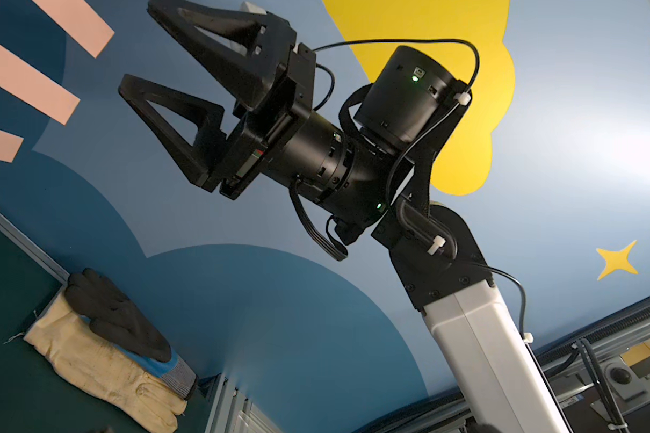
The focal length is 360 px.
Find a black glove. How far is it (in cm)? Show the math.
Position in the image: (94, 297)
Opposite edges: (71, 274), (156, 360)
Apparent span = √((156 - 71)² + (360 - 274)²) = 121 px
True span ≈ 16.9 cm
Distance = focal length · true span / apparent span = 360 · 16.9 / 121 = 50.3 cm
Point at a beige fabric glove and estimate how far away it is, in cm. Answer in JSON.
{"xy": [83, 357], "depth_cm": 48.3}
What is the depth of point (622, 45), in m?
0.42
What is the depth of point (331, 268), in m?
0.57
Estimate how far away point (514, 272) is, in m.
0.56
